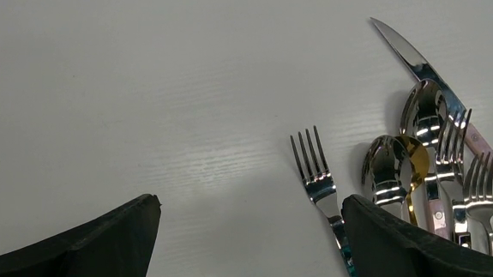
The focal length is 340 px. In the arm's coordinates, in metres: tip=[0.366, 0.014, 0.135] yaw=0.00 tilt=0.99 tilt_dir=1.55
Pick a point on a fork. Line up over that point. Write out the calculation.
Fork: at (477, 187)
Where the gripper would land: (252, 198)
Error right in the picture ~ 0.187 m
Error up in the picture ~ 0.008 m
Picture right, in the arm's axes = (cos(yaw), sin(yaw)) = (cos(0.00), sin(0.00)) = (1.000, 0.000)
Picture up, in the arm's axes = (-sin(yaw), cos(yaw)) = (0.000, 1.000)
Move = error right * picture right + error up * picture up = 0.187 * (1.000, 0.000) + 0.008 * (0.000, 1.000) = (0.187, 0.008) m
Goal = tip + move = (0.366, 0.014) + (0.187, 0.008) = (0.553, 0.022) m
Distance to move = sqrt(0.187**2 + 0.008**2) = 0.187 m
Lined up before the move (within 0.02 m)? 0.187 >= 0.02, so no
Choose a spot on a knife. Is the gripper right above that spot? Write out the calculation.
Knife: at (414, 61)
Where the gripper would land: (252, 198)
Error right in the picture ~ 0.137 m
Error up in the picture ~ 0.114 m
Picture right, in the arm's axes = (cos(yaw), sin(yaw)) = (cos(0.00), sin(0.00)) = (1.000, 0.000)
Picture up, in the arm's axes = (-sin(yaw), cos(yaw)) = (0.000, 1.000)
Move = error right * picture right + error up * picture up = 0.137 * (1.000, 0.000) + 0.114 * (0.000, 1.000) = (0.137, 0.114) m
Goal = tip + move = (0.366, 0.014) + (0.137, 0.114) = (0.503, 0.128) m
Distance to move = sqrt(0.137**2 + 0.114**2) = 0.178 m
Lined up (within 0.02 m)? 0.178 >= 0.02, so no
